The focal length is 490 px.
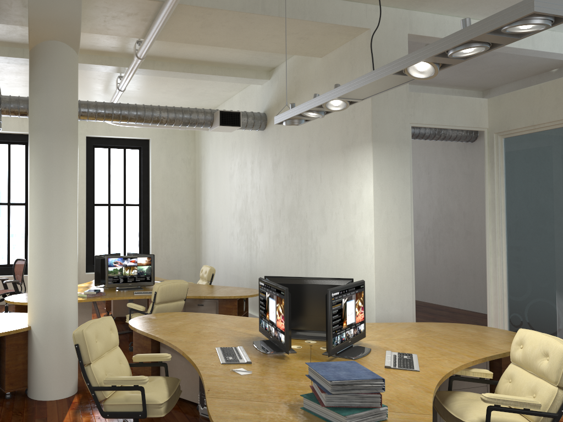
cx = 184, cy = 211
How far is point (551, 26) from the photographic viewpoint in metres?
2.73

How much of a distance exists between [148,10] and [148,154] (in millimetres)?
7052

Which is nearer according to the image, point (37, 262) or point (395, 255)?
point (37, 262)

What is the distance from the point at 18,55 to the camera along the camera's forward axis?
23.9 ft

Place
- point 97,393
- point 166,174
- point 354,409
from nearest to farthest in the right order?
point 354,409
point 97,393
point 166,174

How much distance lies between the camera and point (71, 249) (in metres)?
5.14

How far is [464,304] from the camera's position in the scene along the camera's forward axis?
1016cm

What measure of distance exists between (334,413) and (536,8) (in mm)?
2359

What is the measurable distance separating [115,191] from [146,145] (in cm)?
789

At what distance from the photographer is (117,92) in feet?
26.7

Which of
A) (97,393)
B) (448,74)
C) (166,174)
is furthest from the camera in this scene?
(166,174)

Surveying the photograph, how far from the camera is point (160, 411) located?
3.51 meters

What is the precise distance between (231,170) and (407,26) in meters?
4.67

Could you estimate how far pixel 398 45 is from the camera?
5.98 m

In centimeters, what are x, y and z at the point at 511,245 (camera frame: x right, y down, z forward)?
(410, 43, 611)

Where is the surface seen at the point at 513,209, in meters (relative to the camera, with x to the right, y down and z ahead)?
(4.11, -0.02, 6.08)

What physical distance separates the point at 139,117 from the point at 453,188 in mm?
7042

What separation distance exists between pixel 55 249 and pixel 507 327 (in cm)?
561

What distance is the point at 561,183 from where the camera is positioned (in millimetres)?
5520

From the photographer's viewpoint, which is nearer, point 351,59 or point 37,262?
point 37,262

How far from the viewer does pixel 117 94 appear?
8314mm

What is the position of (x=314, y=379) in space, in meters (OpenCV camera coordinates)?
(0.74, 0.96, 2.77)
